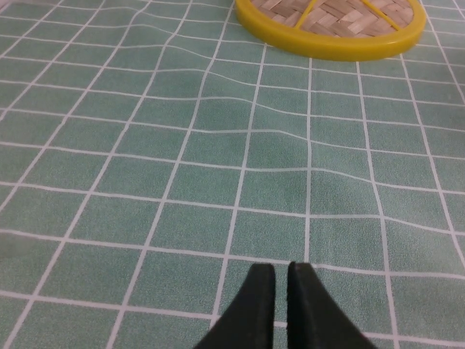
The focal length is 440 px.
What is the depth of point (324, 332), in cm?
8.0
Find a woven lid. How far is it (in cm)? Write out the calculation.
Location: (347, 18)
Edge pixels: (271, 18), (412, 18)
Apparent size = 412 − 271 = 141 px
Actual size ≈ 15.9 cm
Depth = focal length × actual size ÷ apparent size = 440 × 15.9 ÷ 141 = 49.6 cm
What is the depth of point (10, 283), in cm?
24.0
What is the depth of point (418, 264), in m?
0.271
